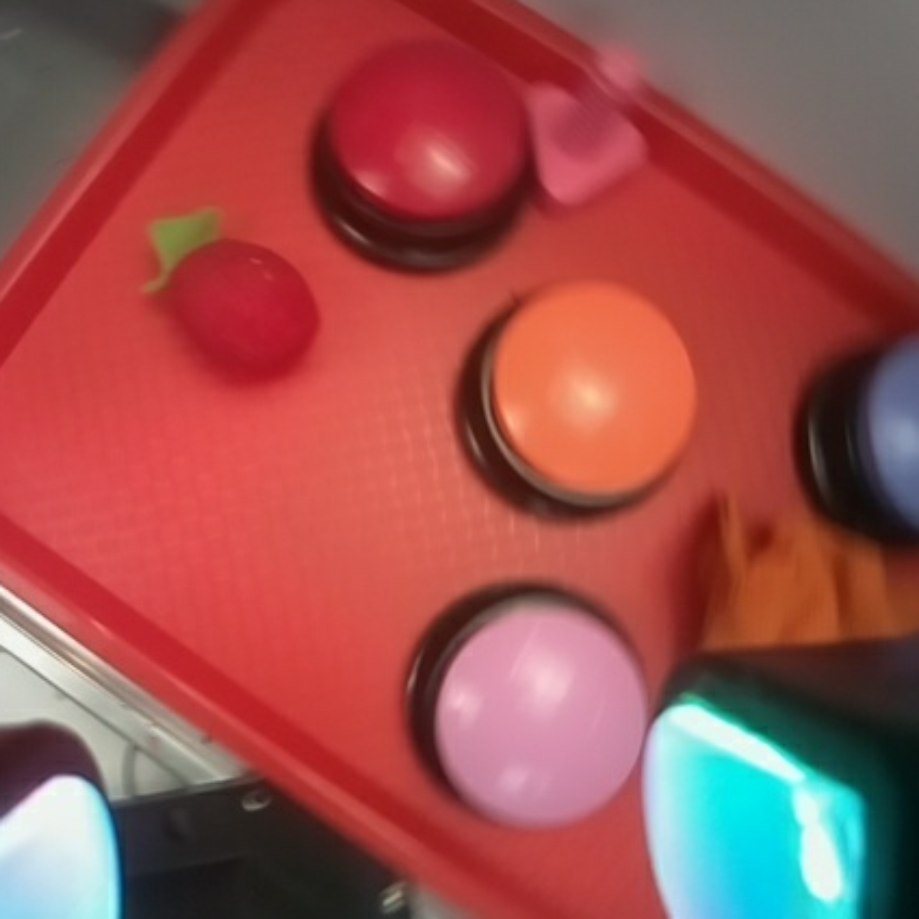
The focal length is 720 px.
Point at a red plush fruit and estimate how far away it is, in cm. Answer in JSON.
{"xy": [243, 304], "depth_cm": 23.0}
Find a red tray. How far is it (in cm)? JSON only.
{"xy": [259, 545], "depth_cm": 26.3}
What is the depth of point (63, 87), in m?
0.311
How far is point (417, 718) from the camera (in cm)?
25.2
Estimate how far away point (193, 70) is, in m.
0.268
